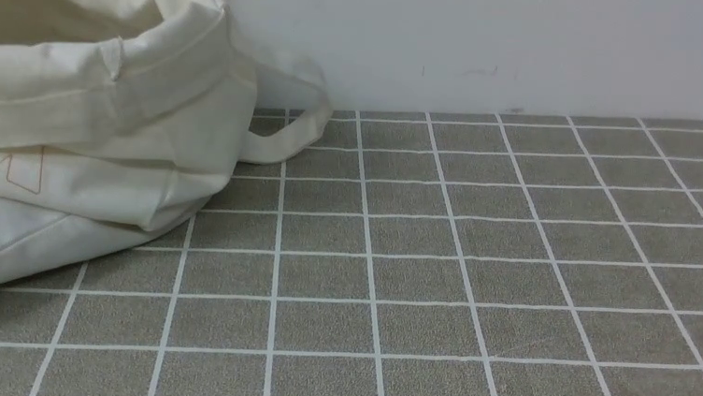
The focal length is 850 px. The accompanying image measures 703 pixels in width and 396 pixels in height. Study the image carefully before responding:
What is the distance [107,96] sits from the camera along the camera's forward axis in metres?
0.385

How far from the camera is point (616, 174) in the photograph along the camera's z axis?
0.553 meters

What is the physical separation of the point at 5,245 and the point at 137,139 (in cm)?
8.1

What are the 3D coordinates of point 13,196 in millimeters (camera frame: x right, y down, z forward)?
(-156, -1, 382)

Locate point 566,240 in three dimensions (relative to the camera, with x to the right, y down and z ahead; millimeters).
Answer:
(120, 24, 485)

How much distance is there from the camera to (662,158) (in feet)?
1.899

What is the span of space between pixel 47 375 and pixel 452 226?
23.8cm

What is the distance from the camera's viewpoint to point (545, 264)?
46.1cm

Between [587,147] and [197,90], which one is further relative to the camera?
[587,147]

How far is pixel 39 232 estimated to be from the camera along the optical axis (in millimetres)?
387

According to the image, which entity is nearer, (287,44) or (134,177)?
(134,177)

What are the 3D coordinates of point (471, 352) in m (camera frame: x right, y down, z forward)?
(0.056, 0.072, 0.394)

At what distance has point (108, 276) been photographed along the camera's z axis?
413mm

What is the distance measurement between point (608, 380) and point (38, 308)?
0.866ft

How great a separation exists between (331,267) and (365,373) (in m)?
0.079

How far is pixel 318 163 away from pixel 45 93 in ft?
0.649

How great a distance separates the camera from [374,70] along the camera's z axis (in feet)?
1.933

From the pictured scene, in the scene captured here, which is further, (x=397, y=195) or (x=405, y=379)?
(x=397, y=195)

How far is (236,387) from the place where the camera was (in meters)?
0.359

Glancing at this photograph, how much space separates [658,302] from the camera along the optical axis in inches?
17.43

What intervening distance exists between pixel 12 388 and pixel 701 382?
30.5 centimetres
